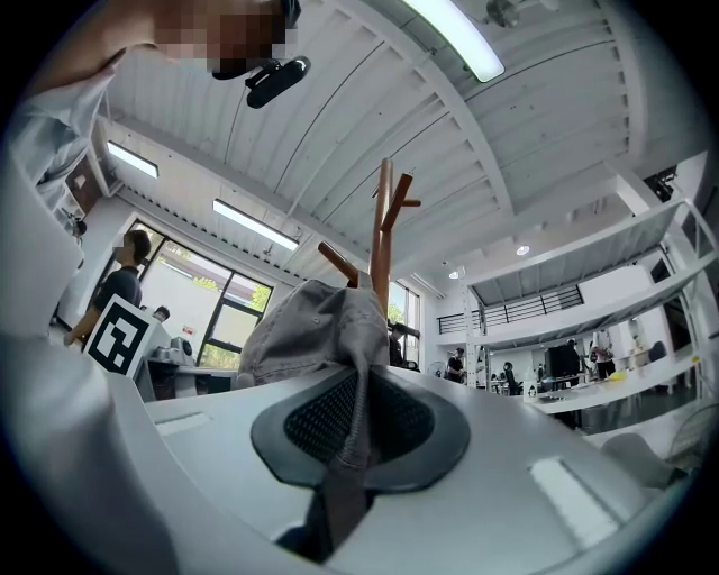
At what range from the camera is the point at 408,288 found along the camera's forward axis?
622.3 cm

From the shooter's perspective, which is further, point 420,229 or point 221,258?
point 221,258

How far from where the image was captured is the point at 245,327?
3.023 metres

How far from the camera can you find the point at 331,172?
5.035 ft

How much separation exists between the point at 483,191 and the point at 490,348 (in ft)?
5.057

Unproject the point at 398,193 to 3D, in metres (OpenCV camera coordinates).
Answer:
(0.057, -0.140, 0.239)

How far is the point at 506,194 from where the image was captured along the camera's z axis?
1225mm

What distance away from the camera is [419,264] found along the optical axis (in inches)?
89.81

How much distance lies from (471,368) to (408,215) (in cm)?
170.4

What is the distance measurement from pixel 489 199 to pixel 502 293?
1082mm

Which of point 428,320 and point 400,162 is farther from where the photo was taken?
point 428,320

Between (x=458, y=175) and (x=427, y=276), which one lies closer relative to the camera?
(x=458, y=175)

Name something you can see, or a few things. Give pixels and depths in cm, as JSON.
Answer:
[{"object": "cap", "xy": [315, 331], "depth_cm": 12.7}, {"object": "rack", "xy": [384, 224], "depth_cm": 26.5}]

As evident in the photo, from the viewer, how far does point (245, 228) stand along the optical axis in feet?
8.081

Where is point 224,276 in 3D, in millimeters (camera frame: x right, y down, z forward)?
(-2852, -165, 2973)

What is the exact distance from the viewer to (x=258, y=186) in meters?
1.697

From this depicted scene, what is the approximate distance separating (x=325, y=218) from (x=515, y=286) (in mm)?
2154

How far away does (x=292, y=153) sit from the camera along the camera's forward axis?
1372 millimetres
